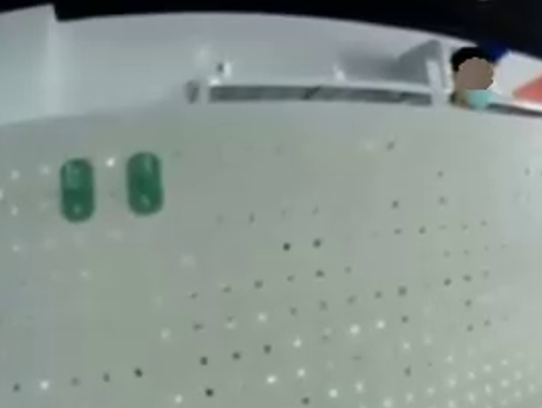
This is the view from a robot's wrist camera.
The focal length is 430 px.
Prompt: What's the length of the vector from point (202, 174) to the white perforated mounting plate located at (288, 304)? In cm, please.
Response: Roughly 12.1cm

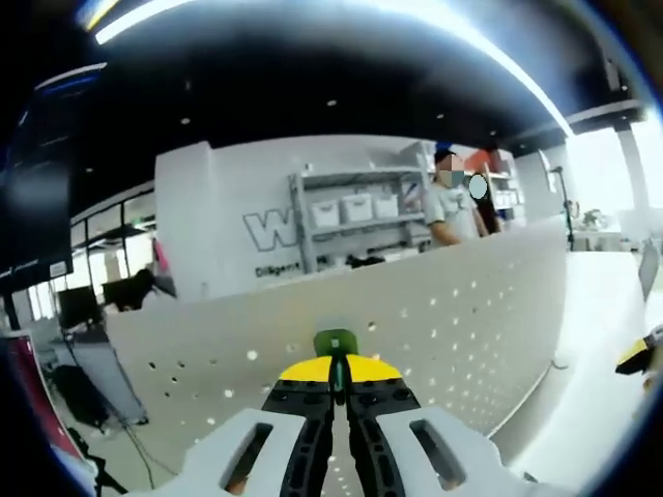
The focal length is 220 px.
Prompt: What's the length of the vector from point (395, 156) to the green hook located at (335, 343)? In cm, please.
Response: Roughly 320.2cm

